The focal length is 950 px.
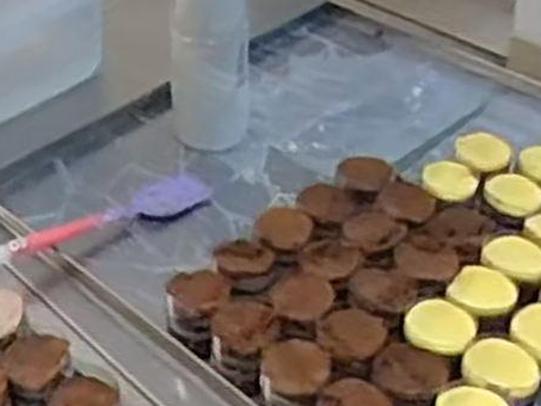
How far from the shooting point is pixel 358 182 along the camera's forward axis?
0.98m

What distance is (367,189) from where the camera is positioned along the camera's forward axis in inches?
38.26

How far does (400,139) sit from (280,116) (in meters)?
0.14

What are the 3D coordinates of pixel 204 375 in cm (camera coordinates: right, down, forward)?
(-5.8, 15.0, 83.9)

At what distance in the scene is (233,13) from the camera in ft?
3.38

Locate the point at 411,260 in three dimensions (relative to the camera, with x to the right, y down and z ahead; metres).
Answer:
(0.126, 0.052, 0.886)

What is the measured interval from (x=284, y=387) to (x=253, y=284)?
0.12 metres

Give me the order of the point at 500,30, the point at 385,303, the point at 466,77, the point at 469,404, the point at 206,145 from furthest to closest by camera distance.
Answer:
the point at 500,30 > the point at 466,77 > the point at 206,145 > the point at 385,303 > the point at 469,404

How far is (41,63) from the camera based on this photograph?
1.13 meters

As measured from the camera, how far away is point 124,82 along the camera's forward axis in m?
1.19

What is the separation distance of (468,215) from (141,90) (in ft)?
1.50

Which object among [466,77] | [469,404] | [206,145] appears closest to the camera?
[469,404]

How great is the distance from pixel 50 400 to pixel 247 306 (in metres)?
0.19

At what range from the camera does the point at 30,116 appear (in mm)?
1135

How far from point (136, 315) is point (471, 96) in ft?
1.74

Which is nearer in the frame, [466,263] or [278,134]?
[466,263]

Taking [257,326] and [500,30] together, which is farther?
[500,30]

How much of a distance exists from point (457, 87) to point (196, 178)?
0.36 metres

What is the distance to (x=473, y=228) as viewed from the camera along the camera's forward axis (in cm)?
92.9

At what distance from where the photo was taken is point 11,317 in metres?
0.81

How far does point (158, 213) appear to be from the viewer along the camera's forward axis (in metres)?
1.00

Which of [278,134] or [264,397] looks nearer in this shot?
[264,397]

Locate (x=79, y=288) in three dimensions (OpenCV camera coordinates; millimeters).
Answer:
(-188, 84, 924)
